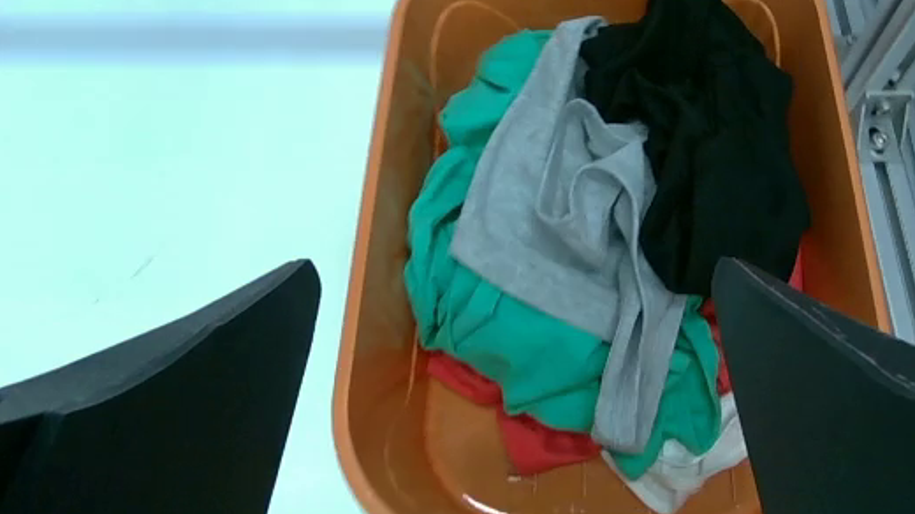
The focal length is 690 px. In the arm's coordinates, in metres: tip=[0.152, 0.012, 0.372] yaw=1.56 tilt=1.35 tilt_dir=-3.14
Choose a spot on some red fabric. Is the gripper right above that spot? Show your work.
Red fabric: pixel (539, 447)
Where the gripper would land: (552, 451)
Gap right in the picture ≈ -0.008 m
Gap up in the picture ≈ 0.002 m
Picture right, in the arm's axes = (cos(yaw), sin(yaw)) = (cos(1.56), sin(1.56)) = (0.011, 1.000)
Picture up, in the arm's axes = (-sin(yaw), cos(yaw)) = (-1.000, 0.011)
Move = gap right × picture right + gap up × picture up = -0.008 × (0.011, 1.000) + 0.002 × (-1.000, 0.011) = (-0.002, -0.008) m
New position = tip + move = (0.152, 0.012) + (-0.002, -0.008) = (0.150, 0.004) m
Length of the move = √((-0.002)² + (-0.008)²) = 0.008 m
Lined up (within 0.02 m)? 0.008 < 0.02, so yes
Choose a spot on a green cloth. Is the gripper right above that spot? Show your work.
Green cloth: pixel (546, 365)
Where the gripper would land: (552, 451)
Gap right in the picture ≈ -0.001 m
Gap up in the picture ≈ 0.040 m
Picture right, in the arm's axes = (cos(yaw), sin(yaw)) = (cos(1.56), sin(1.56)) = (0.011, 1.000)
Picture up, in the arm's axes = (-sin(yaw), cos(yaw)) = (-1.000, 0.011)
Move = gap right × picture right + gap up × picture up = -0.001 × (0.011, 1.000) + 0.040 × (-1.000, 0.011) = (-0.040, -0.001) m
New position = tip + move = (0.152, 0.012) + (-0.040, -0.001) = (0.112, 0.011) m
Length of the move = √((-0.040)² + (-0.001)²) = 0.040 m
Lined up (within 0.02 m)? 0.040 ≥ 0.02, so no
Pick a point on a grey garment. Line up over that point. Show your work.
Grey garment: pixel (562, 185)
Where the gripper would land: (552, 451)
Gap right in the picture ≈ 0.012 m
Gap up in the picture ≈ 0.137 m
Picture right, in the arm's axes = (cos(yaw), sin(yaw)) = (cos(1.56), sin(1.56)) = (0.011, 1.000)
Picture up, in the arm's axes = (-sin(yaw), cos(yaw)) = (-1.000, 0.011)
Move = gap right × picture right + gap up × picture up = 0.012 × (0.011, 1.000) + 0.137 × (-1.000, 0.011) = (-0.137, 0.014) m
New position = tip + move = (0.152, 0.012) + (-0.137, 0.014) = (0.015, 0.026) m
Length of the move = √((-0.137)² + 0.014²) = 0.138 m
Lined up already (within 0.02 m)? 0.138 ≥ 0.02, so no
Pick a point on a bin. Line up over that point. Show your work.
Bin: pixel (421, 456)
Where the gripper would land: (552, 451)
Gap right in the picture ≈ -0.084 m
Gap up in the picture ≈ -0.004 m
Picture right, in the arm's axes = (cos(yaw), sin(yaw)) = (cos(1.56), sin(1.56)) = (0.011, 1.000)
Picture up, in the arm's axes = (-sin(yaw), cos(yaw)) = (-1.000, 0.011)
Move = gap right × picture right + gap up × picture up = -0.084 × (0.011, 1.000) + (-0.004) × (-1.000, 0.011) = (0.003, -0.084) m
New position = tip + move = (0.152, 0.012) + (0.003, -0.084) = (0.155, -0.072) m
Length of the move = √(0.003² + (-0.084)²) = 0.084 m
Lined up already (within 0.02 m)? 0.084 ≥ 0.02, so no
